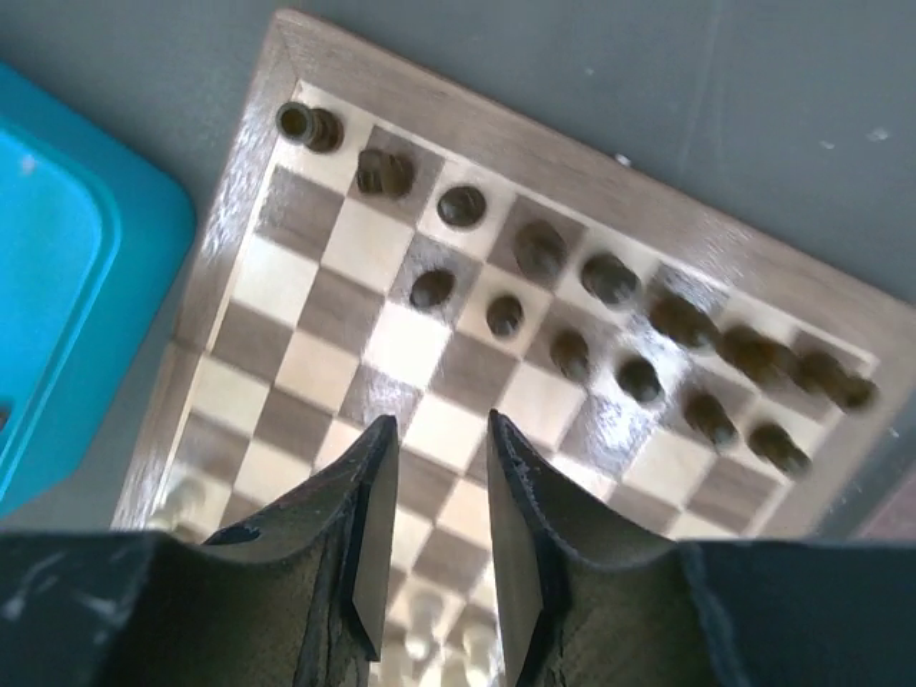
The width of the dark pawn near <463, 203> is 19 mm.
The dark pawn near <463, 203> lies at roughly 210 mm from the camera.
